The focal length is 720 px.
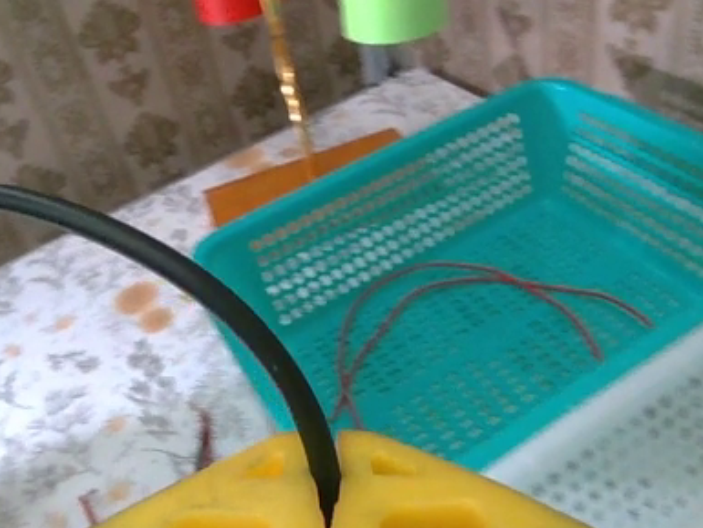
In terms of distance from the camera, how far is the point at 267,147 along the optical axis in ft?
2.600

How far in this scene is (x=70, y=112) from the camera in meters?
0.744

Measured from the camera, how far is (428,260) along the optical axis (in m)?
0.601

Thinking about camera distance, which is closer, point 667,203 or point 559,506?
point 559,506

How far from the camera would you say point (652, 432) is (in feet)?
1.238

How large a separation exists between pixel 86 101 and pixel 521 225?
0.473m

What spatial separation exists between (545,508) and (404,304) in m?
0.498

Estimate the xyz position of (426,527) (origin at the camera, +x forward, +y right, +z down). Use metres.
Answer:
(0.076, 0.008, 0.027)

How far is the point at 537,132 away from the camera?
0.605 metres

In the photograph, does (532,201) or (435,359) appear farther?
(532,201)

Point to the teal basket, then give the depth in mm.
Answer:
(678, 170), 520 mm

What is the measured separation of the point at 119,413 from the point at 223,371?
84 millimetres

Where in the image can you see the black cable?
(88, 218)

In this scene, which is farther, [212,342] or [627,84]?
[627,84]

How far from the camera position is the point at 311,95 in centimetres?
90.7

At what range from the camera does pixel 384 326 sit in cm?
55.8

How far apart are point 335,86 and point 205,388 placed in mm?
501

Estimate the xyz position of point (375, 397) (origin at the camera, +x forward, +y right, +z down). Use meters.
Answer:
(0.514, 0.016, 0.093)

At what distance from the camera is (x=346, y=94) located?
0.934 metres
